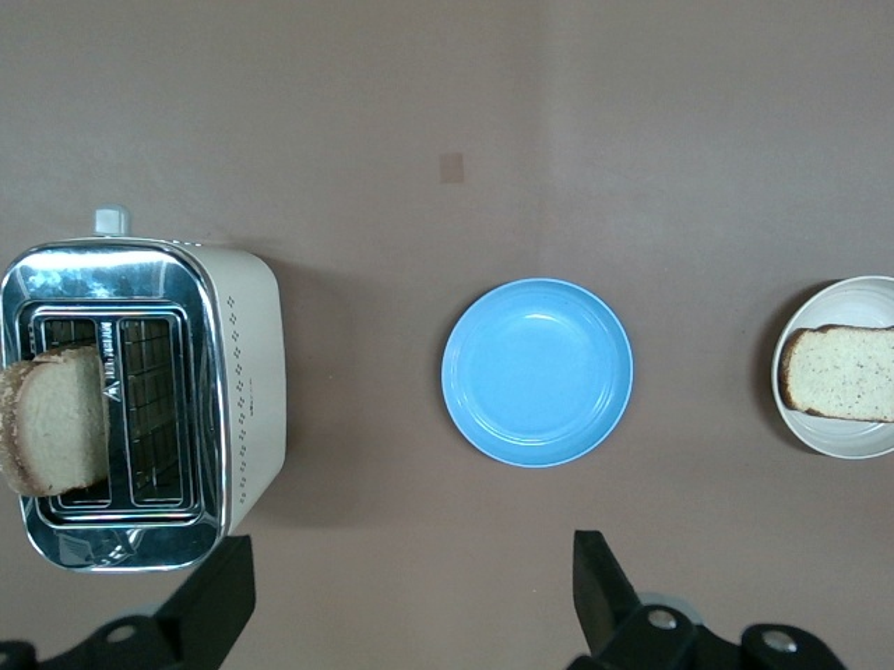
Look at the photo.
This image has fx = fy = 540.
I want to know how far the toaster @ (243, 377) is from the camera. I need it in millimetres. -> about 429 mm
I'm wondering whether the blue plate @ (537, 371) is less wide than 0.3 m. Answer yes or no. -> yes
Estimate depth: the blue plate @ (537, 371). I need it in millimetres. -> about 573 mm
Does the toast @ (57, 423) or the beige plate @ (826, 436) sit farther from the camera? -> the beige plate
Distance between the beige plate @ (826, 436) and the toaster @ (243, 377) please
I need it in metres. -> about 0.600 m
